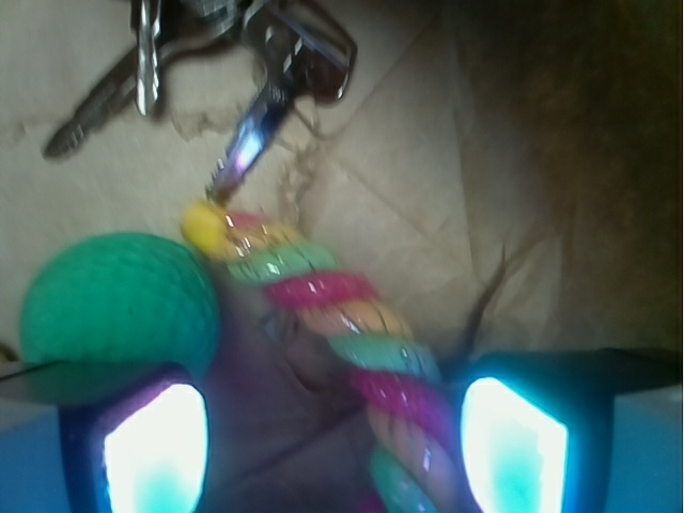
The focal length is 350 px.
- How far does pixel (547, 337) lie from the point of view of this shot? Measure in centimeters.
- Depth: 11.3 cm.
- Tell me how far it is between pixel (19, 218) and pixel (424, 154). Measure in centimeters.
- approx 12.2 cm
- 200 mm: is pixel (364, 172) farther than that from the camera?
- No.
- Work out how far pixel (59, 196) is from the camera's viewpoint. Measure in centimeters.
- It's 9.5 cm away.
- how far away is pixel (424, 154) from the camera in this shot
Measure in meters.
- 0.112 m.
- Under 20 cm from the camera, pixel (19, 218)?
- Yes.
